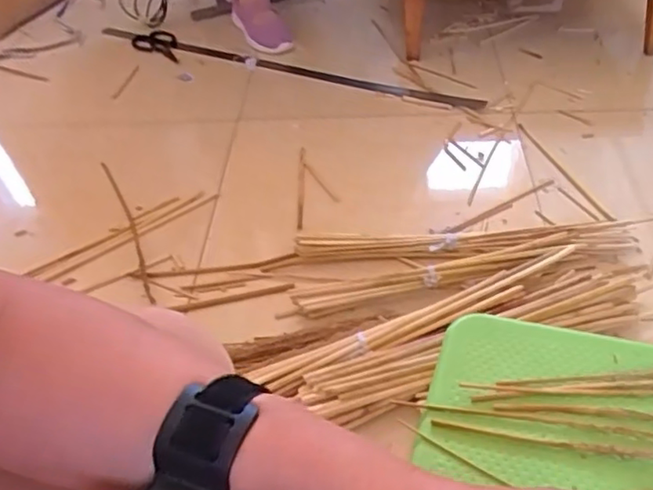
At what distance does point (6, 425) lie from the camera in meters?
0.305

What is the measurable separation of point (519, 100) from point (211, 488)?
1.222 m

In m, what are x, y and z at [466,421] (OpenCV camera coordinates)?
(0.106, 0.133, 0.444)

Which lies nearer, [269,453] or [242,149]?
[269,453]

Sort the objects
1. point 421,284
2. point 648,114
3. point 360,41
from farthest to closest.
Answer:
1. point 360,41
2. point 648,114
3. point 421,284

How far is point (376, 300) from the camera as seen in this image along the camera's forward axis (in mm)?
944

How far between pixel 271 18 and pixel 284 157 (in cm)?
51.3

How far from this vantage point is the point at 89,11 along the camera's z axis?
6.217ft

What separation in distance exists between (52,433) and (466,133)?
43.28 inches

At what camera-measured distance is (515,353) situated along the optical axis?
47.7 cm

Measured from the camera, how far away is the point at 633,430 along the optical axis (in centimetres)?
41.3

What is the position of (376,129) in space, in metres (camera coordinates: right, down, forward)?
(0.117, -0.244, 1.317)

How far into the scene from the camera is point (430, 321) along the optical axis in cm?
85.9

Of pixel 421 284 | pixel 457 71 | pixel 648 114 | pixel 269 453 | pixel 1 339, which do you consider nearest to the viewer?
pixel 269 453

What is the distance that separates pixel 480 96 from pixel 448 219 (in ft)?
1.364

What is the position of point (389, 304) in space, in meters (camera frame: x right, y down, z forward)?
(0.103, 0.093, 0.944)

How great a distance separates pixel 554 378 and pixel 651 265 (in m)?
0.617

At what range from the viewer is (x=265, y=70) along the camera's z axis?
1.529 meters

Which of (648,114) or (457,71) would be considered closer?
(648,114)

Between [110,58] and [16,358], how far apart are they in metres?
1.514

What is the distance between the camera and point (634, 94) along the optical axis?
1271 millimetres

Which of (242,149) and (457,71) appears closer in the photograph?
(242,149)

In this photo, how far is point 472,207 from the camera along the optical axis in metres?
1.083
